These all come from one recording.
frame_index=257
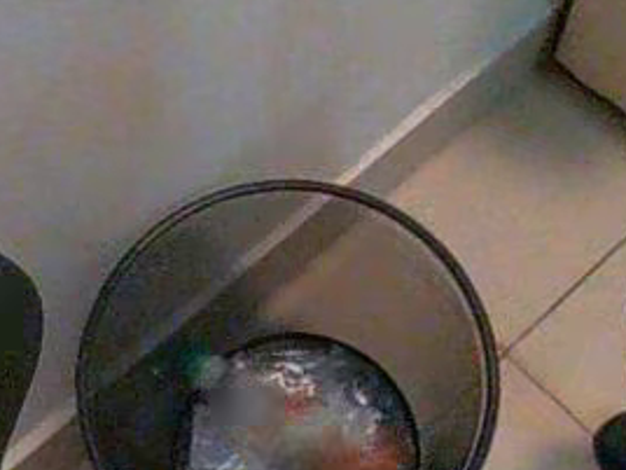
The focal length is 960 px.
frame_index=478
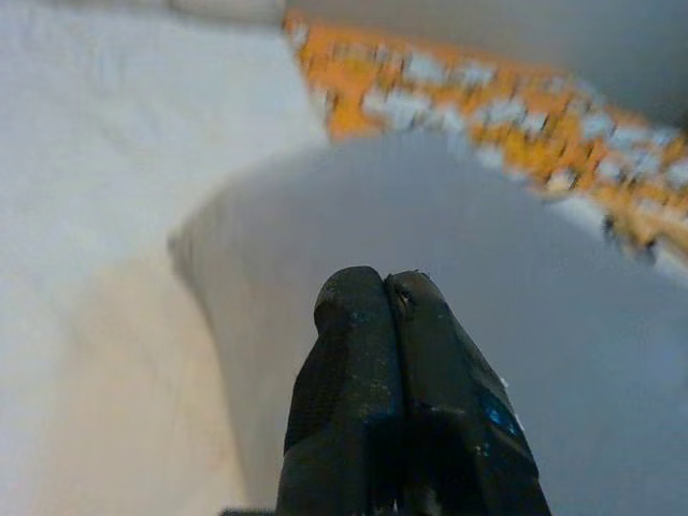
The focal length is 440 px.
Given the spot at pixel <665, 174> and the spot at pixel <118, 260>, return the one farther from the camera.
The spot at pixel <665, 174>
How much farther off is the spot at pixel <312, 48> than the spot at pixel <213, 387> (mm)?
598 mm
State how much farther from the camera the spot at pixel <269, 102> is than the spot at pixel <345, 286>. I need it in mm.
594 mm
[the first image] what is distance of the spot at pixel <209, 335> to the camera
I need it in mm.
799 mm
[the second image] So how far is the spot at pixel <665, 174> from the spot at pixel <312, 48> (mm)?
705 mm
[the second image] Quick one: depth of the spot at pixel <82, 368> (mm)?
297 mm
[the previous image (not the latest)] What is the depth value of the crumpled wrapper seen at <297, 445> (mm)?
787 mm
